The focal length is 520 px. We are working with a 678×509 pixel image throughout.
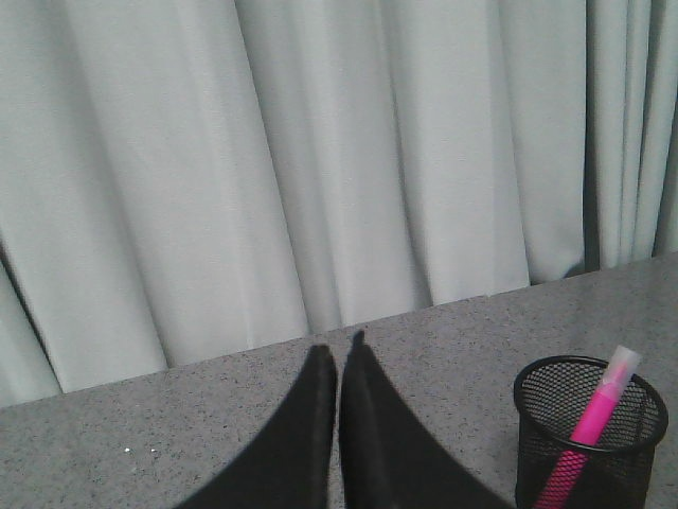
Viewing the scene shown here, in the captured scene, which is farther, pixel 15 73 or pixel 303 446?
pixel 15 73

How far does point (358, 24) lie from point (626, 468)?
417 millimetres

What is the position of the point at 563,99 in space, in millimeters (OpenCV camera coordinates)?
(259, -156, 612)

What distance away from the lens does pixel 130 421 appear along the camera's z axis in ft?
1.65

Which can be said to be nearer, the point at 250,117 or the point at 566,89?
the point at 250,117

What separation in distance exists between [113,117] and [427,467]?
1.669 feet

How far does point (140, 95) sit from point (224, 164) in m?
0.10

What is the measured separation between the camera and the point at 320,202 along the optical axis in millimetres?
561

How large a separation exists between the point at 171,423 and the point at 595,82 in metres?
0.59

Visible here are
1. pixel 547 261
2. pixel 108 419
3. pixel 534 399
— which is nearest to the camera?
pixel 534 399

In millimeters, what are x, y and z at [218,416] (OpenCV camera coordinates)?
(-115, 173, 498)

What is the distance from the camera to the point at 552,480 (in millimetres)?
324

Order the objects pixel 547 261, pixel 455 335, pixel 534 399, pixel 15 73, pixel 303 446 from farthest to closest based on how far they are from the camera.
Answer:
pixel 547 261
pixel 455 335
pixel 15 73
pixel 534 399
pixel 303 446

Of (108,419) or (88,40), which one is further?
(108,419)

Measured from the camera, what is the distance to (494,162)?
22.27 inches

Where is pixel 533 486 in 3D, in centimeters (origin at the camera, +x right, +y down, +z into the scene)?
(12.7, 16.5, 34.5)

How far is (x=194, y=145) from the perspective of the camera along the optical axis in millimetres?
516

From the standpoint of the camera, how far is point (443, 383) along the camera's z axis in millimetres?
509

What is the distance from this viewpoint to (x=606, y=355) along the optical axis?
1.711 feet

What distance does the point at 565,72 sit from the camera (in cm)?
59.9

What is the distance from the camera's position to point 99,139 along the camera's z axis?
0.50 meters

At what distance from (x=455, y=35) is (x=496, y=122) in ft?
0.32

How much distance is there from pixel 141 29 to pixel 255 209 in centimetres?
19.1
